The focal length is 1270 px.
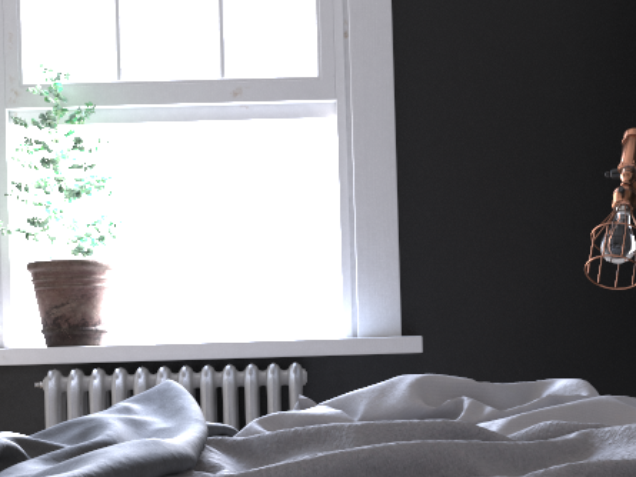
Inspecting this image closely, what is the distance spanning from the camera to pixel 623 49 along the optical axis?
5.42 metres

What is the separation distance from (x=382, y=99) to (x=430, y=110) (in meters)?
0.25

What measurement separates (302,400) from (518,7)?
3.19 meters

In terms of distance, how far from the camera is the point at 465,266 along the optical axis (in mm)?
5350

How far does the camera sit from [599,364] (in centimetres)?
531

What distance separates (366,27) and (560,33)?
2.75ft

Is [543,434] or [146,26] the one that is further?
[146,26]

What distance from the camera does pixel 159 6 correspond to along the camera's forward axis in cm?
537

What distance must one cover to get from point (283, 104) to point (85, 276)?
110 centimetres

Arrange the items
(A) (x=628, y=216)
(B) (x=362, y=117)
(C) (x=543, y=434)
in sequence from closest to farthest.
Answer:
(C) (x=543, y=434) < (A) (x=628, y=216) < (B) (x=362, y=117)

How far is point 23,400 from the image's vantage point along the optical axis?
532cm

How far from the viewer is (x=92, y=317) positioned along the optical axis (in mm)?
5083

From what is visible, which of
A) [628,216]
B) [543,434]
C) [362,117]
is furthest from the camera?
[362,117]

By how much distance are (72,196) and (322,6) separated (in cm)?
130

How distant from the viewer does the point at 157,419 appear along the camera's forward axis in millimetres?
2435

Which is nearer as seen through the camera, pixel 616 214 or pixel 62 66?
pixel 616 214

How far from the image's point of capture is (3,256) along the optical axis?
527cm

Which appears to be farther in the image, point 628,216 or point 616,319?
point 616,319

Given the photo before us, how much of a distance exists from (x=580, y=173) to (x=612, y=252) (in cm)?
159

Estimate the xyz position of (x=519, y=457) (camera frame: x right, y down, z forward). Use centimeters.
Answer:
(30, 33, 188)

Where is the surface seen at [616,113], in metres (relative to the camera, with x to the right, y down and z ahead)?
(1.27, -0.53, 5.39)

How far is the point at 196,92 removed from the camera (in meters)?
5.31

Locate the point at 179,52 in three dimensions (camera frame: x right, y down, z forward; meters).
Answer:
(-0.57, -0.77, 5.36)
